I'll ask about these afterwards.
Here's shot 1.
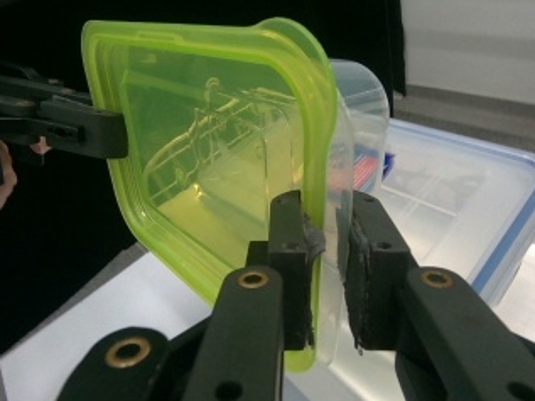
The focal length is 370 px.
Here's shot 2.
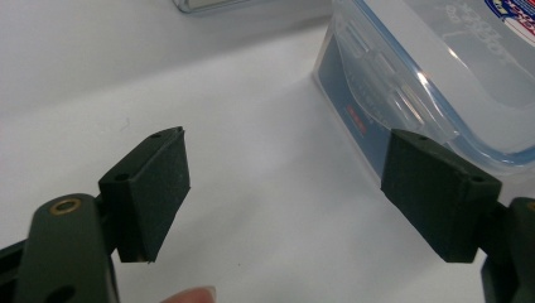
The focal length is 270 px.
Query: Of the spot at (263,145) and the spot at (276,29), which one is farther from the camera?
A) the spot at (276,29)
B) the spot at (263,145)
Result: A
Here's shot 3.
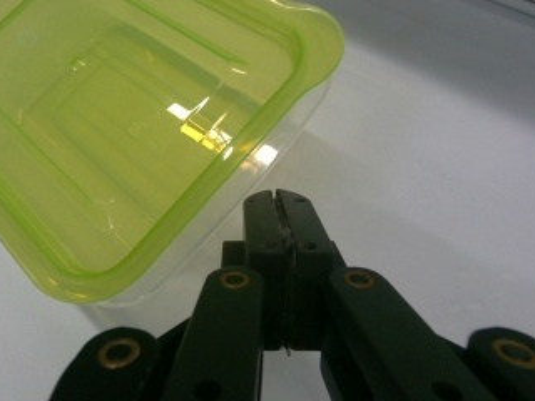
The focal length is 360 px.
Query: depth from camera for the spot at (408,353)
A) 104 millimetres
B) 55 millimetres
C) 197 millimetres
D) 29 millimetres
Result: B
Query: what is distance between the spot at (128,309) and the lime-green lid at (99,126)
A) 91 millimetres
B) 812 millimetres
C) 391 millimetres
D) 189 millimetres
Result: A
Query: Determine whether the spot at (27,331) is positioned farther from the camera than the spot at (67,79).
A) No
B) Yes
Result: A
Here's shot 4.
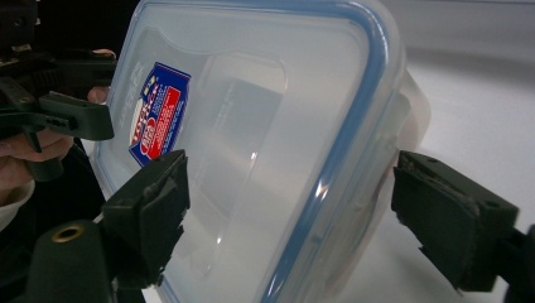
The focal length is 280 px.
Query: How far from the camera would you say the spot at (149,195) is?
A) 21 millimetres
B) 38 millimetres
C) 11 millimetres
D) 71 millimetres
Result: D
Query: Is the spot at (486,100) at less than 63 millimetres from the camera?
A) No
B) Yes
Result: A
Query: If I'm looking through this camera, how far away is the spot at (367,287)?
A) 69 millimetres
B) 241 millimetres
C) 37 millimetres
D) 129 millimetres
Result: D
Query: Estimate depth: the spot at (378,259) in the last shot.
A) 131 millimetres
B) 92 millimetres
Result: A
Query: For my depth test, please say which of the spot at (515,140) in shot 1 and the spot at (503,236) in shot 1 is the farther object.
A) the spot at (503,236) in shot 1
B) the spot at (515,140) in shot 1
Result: B
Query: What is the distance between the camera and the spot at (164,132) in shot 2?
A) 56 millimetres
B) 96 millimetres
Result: B
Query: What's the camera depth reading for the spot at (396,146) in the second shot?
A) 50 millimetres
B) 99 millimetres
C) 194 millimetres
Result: B
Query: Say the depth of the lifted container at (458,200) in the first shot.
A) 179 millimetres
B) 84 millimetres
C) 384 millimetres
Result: A
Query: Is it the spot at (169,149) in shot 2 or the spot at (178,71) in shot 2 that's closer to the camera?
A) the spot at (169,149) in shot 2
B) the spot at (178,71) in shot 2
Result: A
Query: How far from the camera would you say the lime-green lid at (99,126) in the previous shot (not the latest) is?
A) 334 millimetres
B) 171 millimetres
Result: B
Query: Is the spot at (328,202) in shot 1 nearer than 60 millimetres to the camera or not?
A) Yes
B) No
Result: B
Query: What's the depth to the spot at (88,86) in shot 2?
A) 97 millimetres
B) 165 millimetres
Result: B
